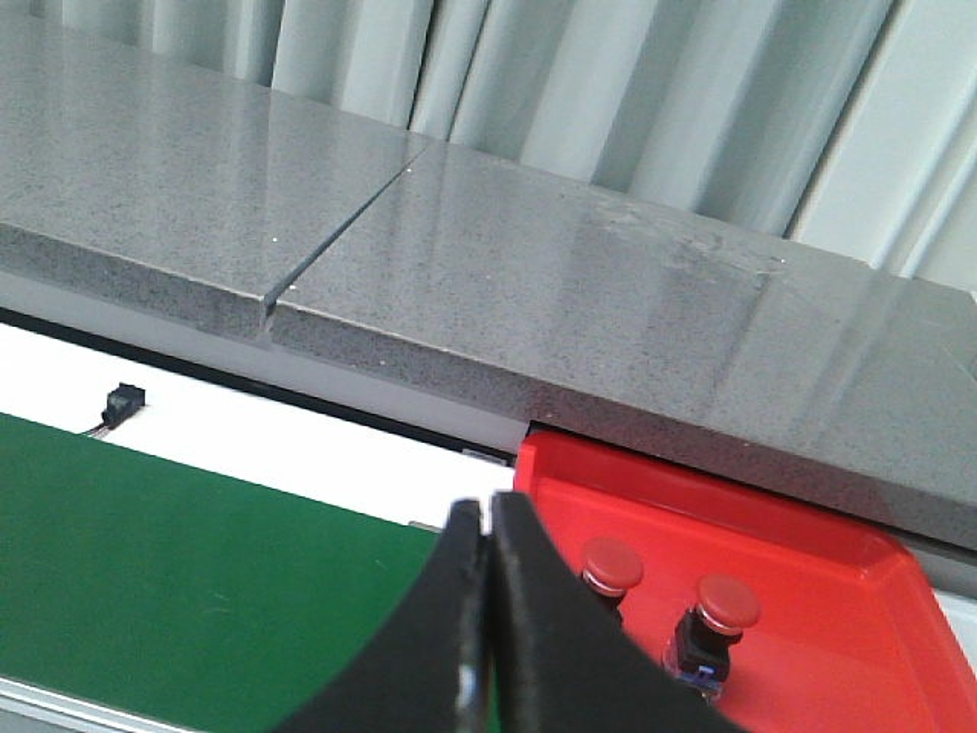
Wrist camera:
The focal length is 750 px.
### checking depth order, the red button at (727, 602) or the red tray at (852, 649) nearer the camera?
The red button sits closer.

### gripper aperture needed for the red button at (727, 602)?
Something like 0.035 m.

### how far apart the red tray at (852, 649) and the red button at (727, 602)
Roughly 0.166 m.

